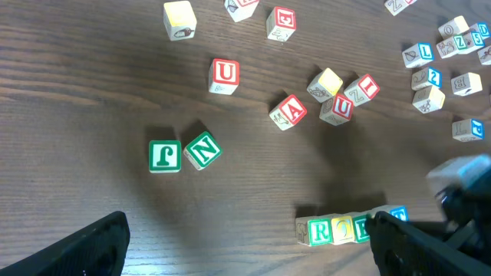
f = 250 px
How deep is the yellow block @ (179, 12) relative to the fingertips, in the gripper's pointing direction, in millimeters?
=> around 246 mm
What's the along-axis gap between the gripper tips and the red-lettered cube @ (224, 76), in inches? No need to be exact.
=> around 9 in
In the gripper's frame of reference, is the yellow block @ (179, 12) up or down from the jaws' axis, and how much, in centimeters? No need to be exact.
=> up: 8 cm
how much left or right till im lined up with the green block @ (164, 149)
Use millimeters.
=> left: 82 mm
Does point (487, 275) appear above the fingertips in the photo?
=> no
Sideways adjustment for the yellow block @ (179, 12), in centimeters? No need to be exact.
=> left: 8 cm
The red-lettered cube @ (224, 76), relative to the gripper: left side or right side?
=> left
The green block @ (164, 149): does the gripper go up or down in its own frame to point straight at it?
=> down
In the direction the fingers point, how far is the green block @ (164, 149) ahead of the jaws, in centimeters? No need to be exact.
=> around 15 cm
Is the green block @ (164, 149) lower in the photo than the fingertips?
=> no
